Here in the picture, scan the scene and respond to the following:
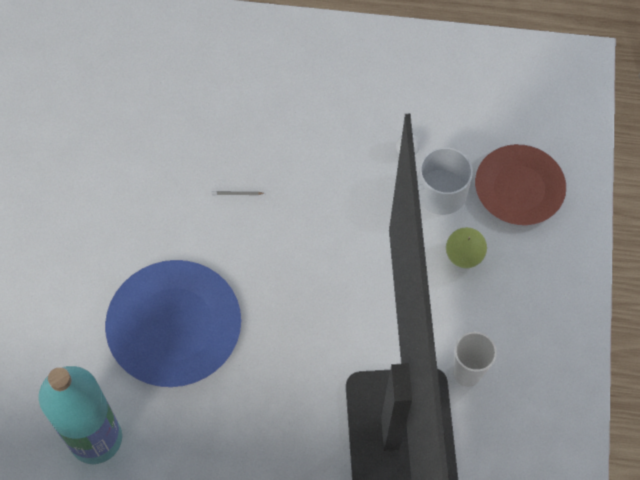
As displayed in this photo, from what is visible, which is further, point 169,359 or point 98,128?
point 98,128

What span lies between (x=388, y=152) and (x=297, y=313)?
1.159 ft

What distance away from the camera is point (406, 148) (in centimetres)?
160.2

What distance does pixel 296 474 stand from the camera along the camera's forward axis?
6.293ft

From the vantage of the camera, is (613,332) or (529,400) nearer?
(529,400)

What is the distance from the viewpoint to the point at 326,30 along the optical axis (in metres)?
2.278

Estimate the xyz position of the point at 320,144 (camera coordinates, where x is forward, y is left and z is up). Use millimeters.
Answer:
(2173, -1, 174)

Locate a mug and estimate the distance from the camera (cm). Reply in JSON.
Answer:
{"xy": [444, 180], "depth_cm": 213.9}

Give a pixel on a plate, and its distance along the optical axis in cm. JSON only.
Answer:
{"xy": [173, 323], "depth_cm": 202.1}

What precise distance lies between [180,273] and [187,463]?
1.081 ft

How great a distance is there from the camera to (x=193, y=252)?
6.828 feet

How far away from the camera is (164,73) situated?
223.5 cm

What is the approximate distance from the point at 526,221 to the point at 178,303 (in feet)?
2.042

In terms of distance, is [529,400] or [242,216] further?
[242,216]

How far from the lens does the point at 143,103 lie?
2.207 meters

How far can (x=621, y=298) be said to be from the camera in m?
2.768

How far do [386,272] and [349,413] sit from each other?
0.867 ft

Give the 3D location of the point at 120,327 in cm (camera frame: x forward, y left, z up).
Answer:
(201.0, 33.6, -14.7)

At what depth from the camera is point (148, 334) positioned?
2013mm
